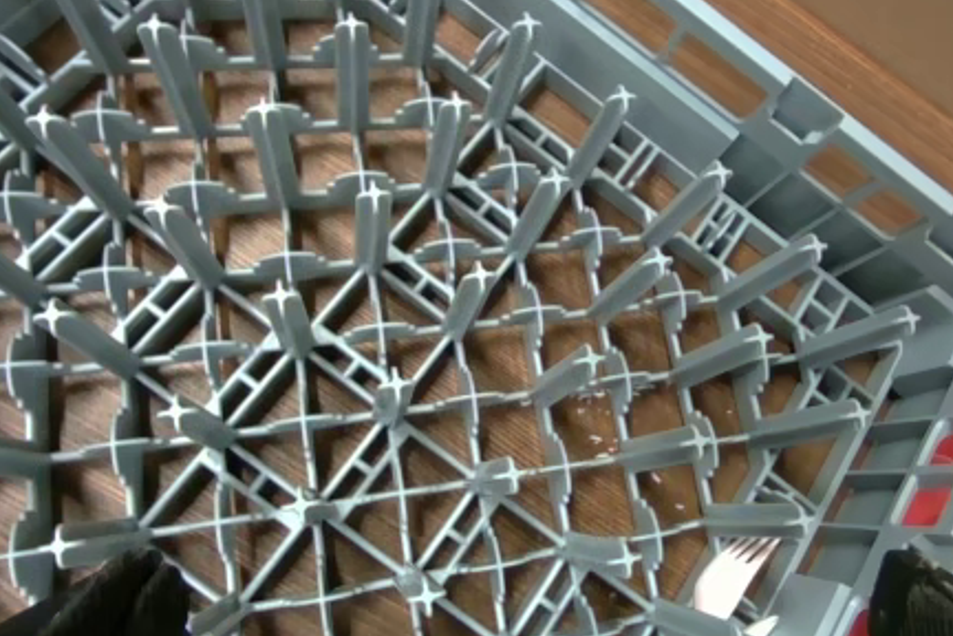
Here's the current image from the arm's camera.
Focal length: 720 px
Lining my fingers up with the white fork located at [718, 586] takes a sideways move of 8.8 cm right.
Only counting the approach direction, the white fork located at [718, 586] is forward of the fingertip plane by 17.5 cm.
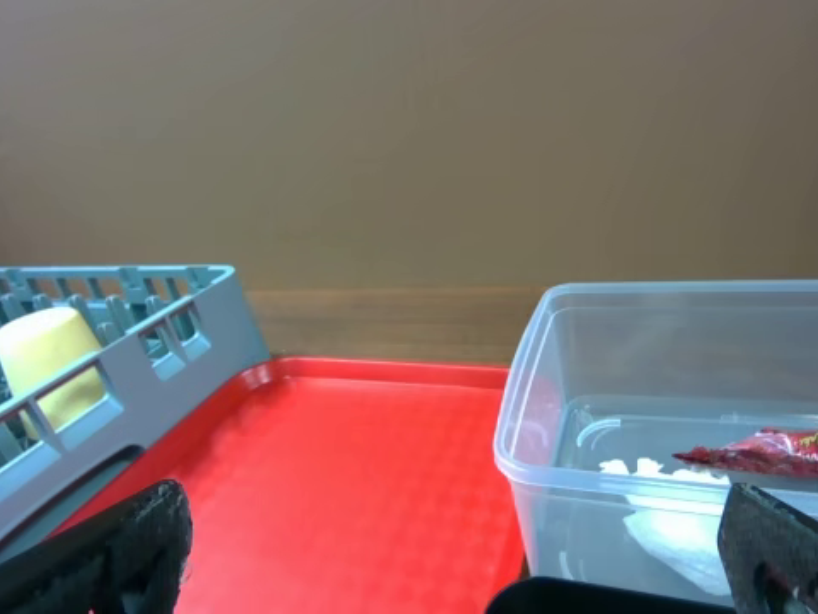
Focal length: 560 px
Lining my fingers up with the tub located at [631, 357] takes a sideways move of 11.7 cm right.
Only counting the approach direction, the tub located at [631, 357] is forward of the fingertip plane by 25.4 cm.
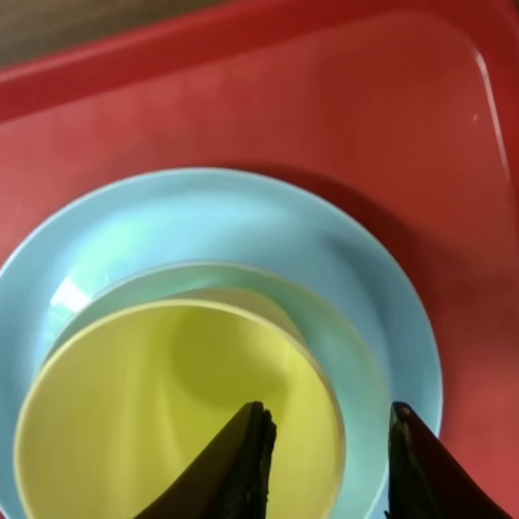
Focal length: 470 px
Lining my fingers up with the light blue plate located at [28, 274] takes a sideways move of 12.1 cm left.
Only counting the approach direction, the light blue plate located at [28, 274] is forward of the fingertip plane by 9.3 cm.
